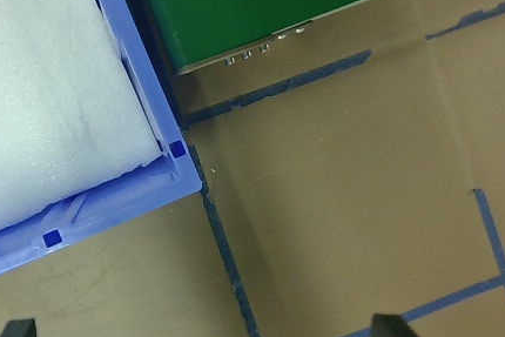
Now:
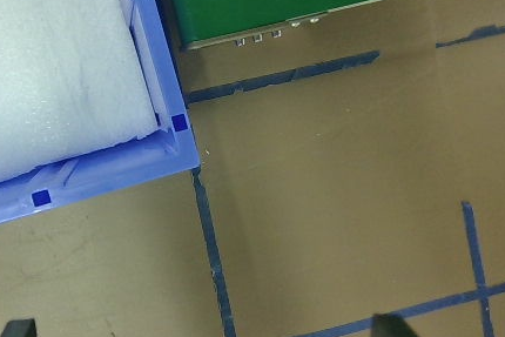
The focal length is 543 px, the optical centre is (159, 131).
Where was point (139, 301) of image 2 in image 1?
[164, 325]
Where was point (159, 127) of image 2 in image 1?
[161, 153]
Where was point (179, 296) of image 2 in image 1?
[203, 316]
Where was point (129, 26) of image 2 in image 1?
[121, 58]
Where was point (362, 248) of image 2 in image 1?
[379, 247]
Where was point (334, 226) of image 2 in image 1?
[348, 228]
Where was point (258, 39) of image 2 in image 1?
[248, 55]
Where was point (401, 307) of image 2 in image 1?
[427, 301]
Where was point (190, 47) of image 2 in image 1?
[181, 72]
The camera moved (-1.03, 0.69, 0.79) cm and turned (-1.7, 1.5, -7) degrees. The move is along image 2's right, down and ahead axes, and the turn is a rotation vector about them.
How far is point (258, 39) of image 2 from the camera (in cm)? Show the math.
In image 1: (248, 55)
Lens distortion: small
Corrected for the turn = (248, 55) rotated by (1.7, -1.5, 7) degrees = (243, 49)
Shift in x = 243 − 258 = -15 px
Pixels from centre = 243 − 159 = 84 px
Depth = (focal length × move right − pixels from centre × move ahead) ÷ shift = (543 × (-1.03) − 84 × 0.79) ÷ (-15) = (-559.29 − 66.36) ÷ (-15) = -625.65 ÷ (-15) = 41.7 cm
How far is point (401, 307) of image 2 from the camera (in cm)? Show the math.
In image 1: (427, 301)
Lens distortion: small
Corrected for the turn = (427, 301) rotated by (1.7, -1.5, 7) degrees = (386, 311)
Shift in x = 386 − 401 = -15 px
Pixels from centre = 386 − 159 = 227 px
Depth = (focal length × move right − pixels from centre × move ahead) ÷ shift = (543 × (-1.03) − 227 × 0.79) ÷ (-15) = (-559.29 − 179.33) ÷ (-15) = -738.62 ÷ (-15) = 49.2 cm
